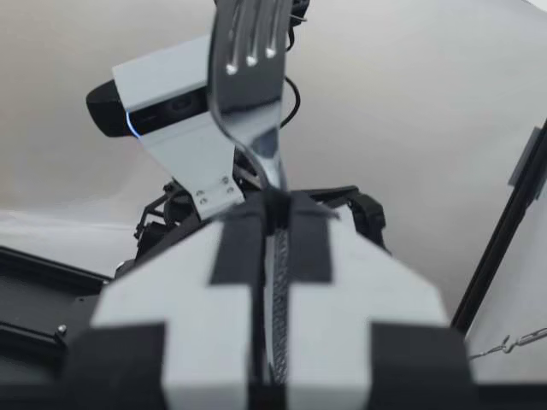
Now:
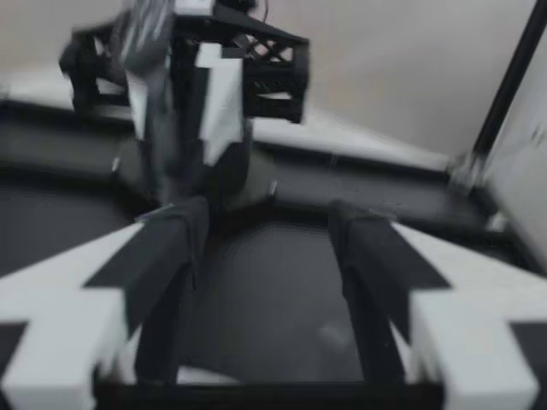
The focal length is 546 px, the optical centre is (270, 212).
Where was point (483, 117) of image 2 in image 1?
[450, 317]
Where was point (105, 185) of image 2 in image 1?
[46, 351]
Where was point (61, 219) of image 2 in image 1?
out of view
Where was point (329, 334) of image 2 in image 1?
out of view
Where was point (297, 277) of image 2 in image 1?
out of view
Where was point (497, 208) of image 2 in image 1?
out of view
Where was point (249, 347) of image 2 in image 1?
out of view
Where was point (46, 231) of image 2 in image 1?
out of view
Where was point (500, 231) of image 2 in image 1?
out of view
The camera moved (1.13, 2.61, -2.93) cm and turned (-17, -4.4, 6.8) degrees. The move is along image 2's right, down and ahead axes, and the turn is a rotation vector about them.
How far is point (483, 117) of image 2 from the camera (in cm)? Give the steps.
Match in image 1: (450, 317)
Lens distortion: small
Without the rotation = (450, 317) rotated by (17, 4.4, -6.8) degrees = (498, 129)
Disparity in x = 498 − 483 = 15 px
Pixels from centre = 498 − 270 = 228 px
Depth = (focal length × move right − pixels from centre × move ahead) ÷ disparity = (546 × 1.13 − 228 × (-2.93)) ÷ 15 = (616.98 − (-668.04)) ÷ 15 = 1285.02 ÷ 15 = 85.7 cm
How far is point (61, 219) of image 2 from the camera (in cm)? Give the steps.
Match in image 1: out of view, so can't triangulate
Estimated depth ≈ 57.7 cm
